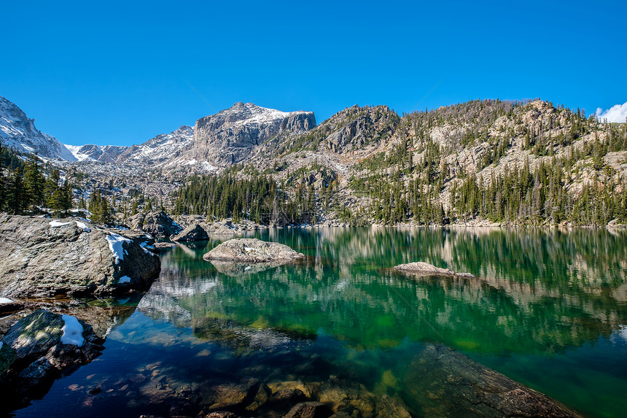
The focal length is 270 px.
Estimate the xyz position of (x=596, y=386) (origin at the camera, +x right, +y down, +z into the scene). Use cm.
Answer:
(868, 543, 835)

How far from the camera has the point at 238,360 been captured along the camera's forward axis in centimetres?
997

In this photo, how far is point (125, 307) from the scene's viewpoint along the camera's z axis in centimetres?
1625

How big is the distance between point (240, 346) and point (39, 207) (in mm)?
84344

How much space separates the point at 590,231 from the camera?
70.0 meters

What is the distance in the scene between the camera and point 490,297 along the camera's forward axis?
18094 millimetres

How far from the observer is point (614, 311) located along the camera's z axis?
14.9 meters

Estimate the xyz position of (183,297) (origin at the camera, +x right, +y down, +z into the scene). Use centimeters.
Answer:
(-892, 610, 1867)

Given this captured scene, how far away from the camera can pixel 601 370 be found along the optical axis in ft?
30.2

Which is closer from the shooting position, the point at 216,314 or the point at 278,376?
the point at 278,376

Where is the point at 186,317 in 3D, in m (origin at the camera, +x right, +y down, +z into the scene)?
(-6.93, 5.92, 14.84)

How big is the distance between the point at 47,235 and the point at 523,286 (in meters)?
34.0

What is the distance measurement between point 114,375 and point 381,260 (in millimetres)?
30091

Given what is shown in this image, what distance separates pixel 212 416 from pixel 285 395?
6.58 feet

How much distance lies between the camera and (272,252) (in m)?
36.6

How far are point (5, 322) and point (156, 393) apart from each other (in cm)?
1010

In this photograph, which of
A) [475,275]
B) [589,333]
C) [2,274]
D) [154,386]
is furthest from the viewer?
[475,275]

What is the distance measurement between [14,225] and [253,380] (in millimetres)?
21489

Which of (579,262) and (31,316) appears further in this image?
(579,262)

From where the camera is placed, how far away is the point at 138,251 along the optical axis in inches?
906

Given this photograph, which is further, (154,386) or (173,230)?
(173,230)

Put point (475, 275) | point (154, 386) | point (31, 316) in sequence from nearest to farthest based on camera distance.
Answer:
point (154, 386), point (31, 316), point (475, 275)

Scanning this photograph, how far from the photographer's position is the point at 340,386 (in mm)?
8430
